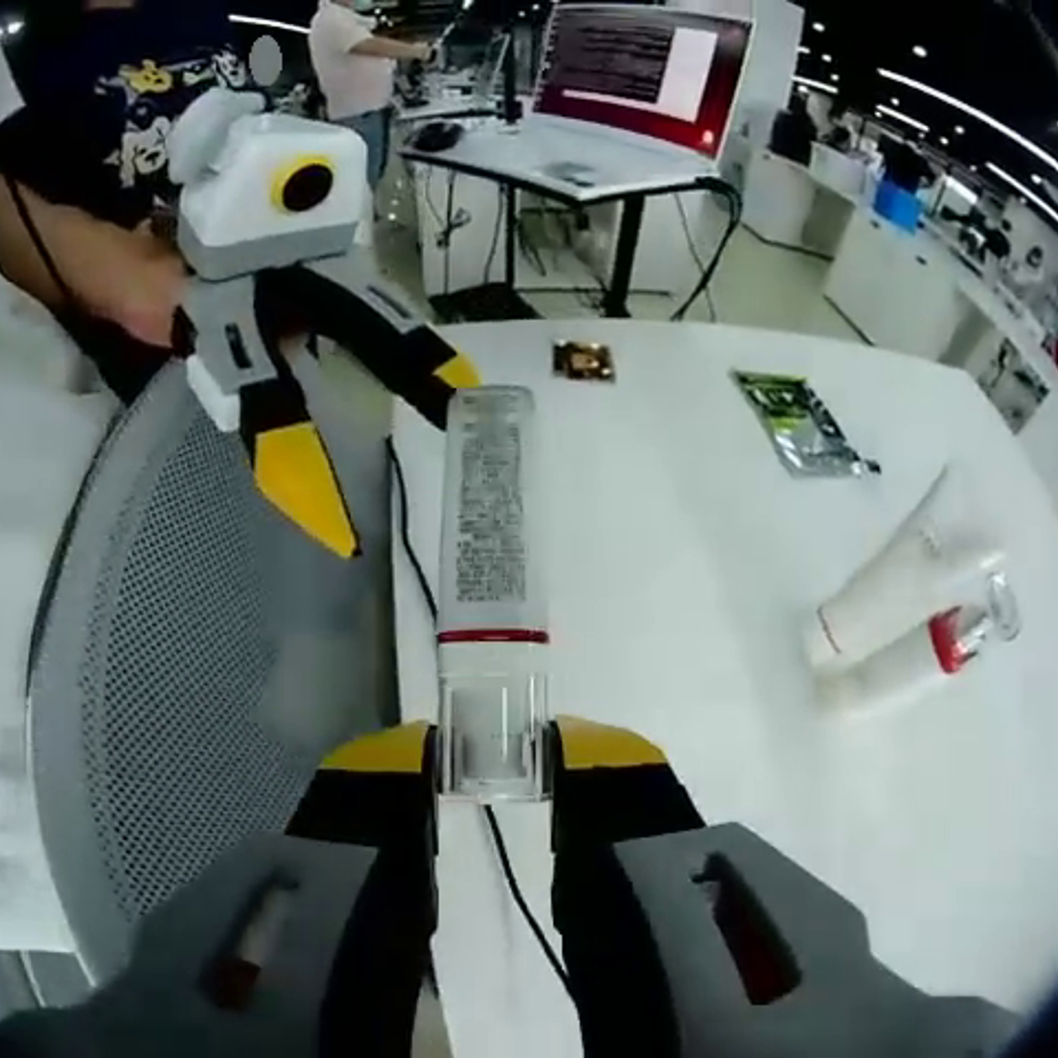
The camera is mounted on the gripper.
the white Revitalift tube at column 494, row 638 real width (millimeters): 26
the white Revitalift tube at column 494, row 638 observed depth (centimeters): 11.1
